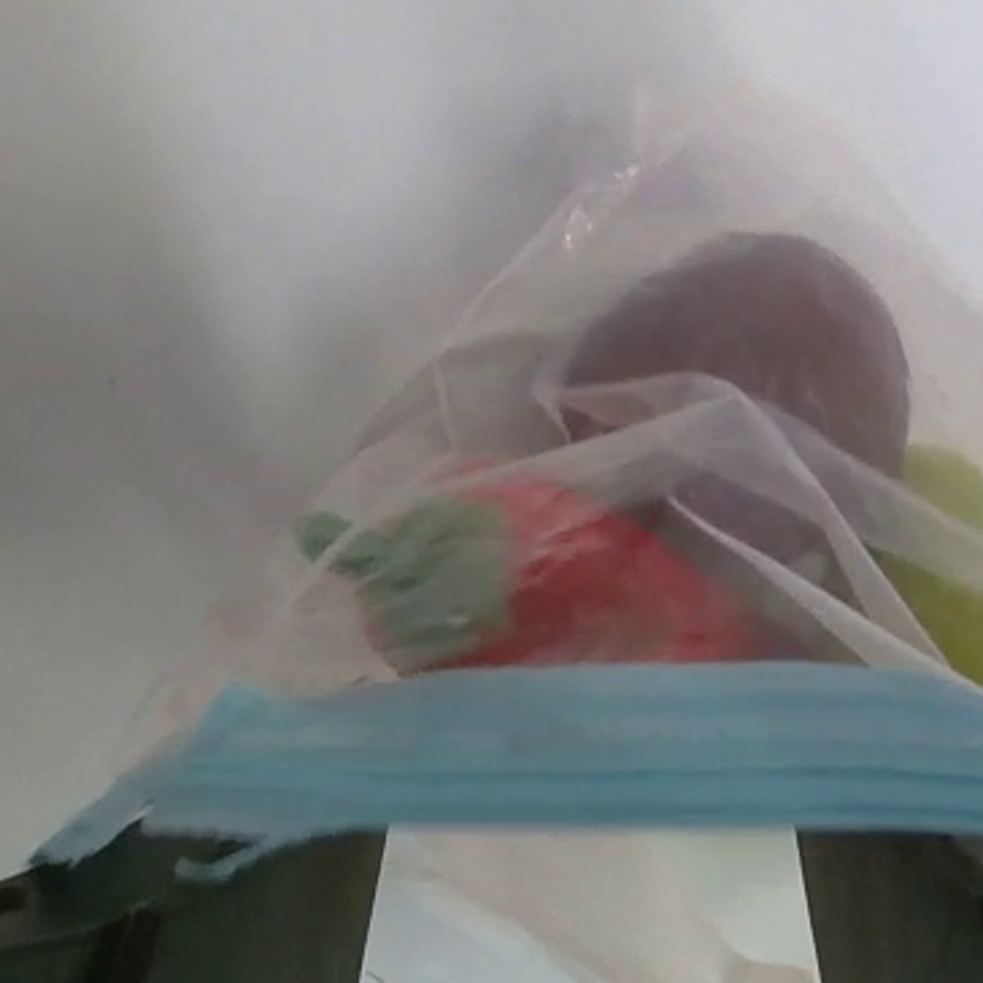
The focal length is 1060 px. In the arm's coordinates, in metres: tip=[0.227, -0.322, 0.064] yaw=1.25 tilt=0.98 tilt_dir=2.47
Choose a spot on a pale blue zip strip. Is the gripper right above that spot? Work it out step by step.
Pale blue zip strip: pixel (973, 779)
Spot straight below the gripper: (455, 667)
Gap right in the image ~ 0.009 m
Gap up in the image ~ -0.002 m
Image right, in the arm's axes = (cos(yaw), sin(yaw)) = (cos(1.25), sin(1.25)) = (0.315, 0.949)
Image up, in the arm's axes = (-sin(yaw), cos(yaw)) = (-0.949, 0.315)
Move = gap right * image right + gap up * image up = 0.009 * (0.315, 0.949) + (-0.002) * (-0.949, 0.315) = (0.005, 0.008) m
Goal = tip + move = (0.227, -0.322) + (0.005, 0.008) = (0.232, -0.314) m
Distance to move = sqrt(0.005**2 + 0.008**2) = 0.009 m
Lined up (within 0.02 m)? 0.009 < 0.02, so yes
